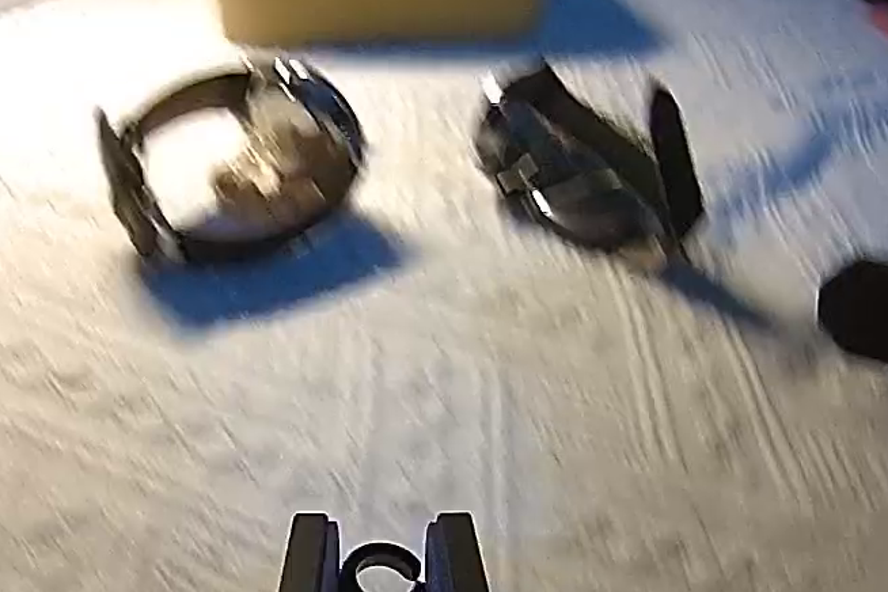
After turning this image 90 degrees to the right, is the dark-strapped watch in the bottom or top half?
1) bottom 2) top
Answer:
2) top
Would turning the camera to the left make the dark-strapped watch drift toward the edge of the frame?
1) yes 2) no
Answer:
2) no
